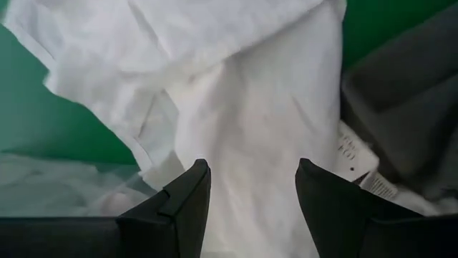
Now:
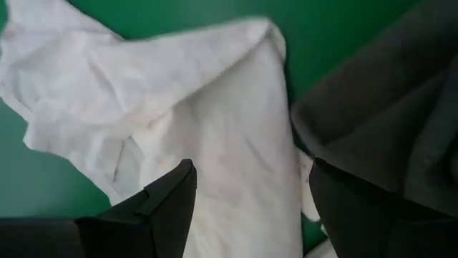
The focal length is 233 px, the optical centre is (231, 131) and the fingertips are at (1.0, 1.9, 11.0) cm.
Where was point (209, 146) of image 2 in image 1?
[253, 105]
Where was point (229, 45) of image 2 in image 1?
[289, 2]
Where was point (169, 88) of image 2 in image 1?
[221, 39]
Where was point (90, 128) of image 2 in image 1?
[120, 78]
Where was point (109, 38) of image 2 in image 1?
out of view
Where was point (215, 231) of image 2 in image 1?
[250, 188]
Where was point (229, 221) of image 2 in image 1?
[265, 178]
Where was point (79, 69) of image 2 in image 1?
[115, 11]
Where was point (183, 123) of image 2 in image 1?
[228, 79]
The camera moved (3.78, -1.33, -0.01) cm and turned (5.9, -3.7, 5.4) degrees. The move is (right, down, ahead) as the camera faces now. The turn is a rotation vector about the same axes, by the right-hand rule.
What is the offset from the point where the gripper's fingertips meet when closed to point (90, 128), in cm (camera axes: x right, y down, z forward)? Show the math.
In image 1: (120, 78)
Lens distortion: small
Corrected for the turn = (120, 78) rotated by (-5.9, 3.7, -5.4) degrees = (136, 113)
Shift in x = 136 - 90 = 46 px
Pixels from centre = 136 - 231 = -95 px
Depth = (focal length * move right - pixels from centre * move ahead) / shift = (233 * 3.78 - (-95) * (-0.01)) / 46 = (880.74 - 0.95) / 46 = 879.79 / 46 = 19.1 cm
Right of the camera = (x - centre x) * depth / focal length = (90 - 231) * 19.1 / 233 = -11.6 cm
Down from the camera = (y - centre y) * depth / focal length = (128 - 131) * 19.1 / 233 = -0.2 cm
Offset = (right, down, depth) - fingertips = (-11.6, -0.2, 19.1) - (1.0, 1.9, 11.0) = (-12.6, -2.1, 8.1) cm
If I closed now, would that point be between the fingertips? no
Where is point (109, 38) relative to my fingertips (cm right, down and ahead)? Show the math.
In image 1: out of view, so can't triangulate
Estimated depth ~ 18.4 cm
Right of the camera = (x - centre x) * depth / focal length = (109 - 231) * 18.4 / 233 = -9.6 cm
Down from the camera = (y - centre y) * depth / focal length = (38 - 131) * 18.4 / 233 = -7.3 cm
Offset = (right, down, depth) - fingertips = (-9.6, -7.3, 18.4) - (1.0, 1.9, 11.0) = (-10.6, -9.2, 7.4) cm
If I closed now, would that point be between the fingertips? no
